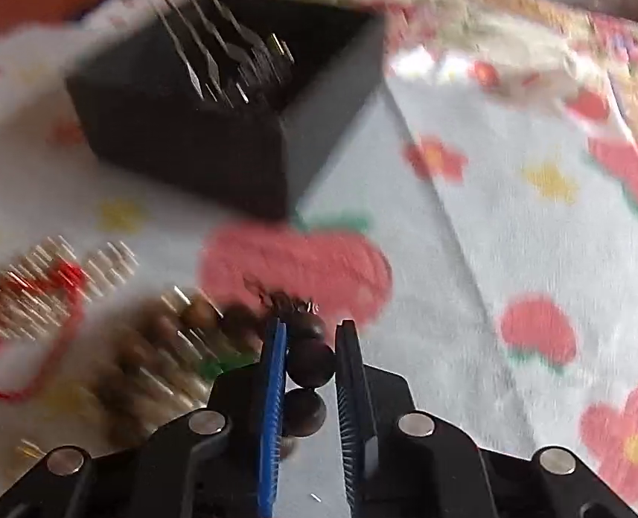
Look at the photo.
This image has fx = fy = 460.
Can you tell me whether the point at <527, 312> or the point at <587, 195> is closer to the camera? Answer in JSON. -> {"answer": "point at <527, 312>"}
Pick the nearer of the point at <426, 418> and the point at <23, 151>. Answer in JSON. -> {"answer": "point at <426, 418>"}
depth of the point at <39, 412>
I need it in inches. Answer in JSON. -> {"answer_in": 5.8}
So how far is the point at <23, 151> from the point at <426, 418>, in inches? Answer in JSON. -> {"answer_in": 10.9}
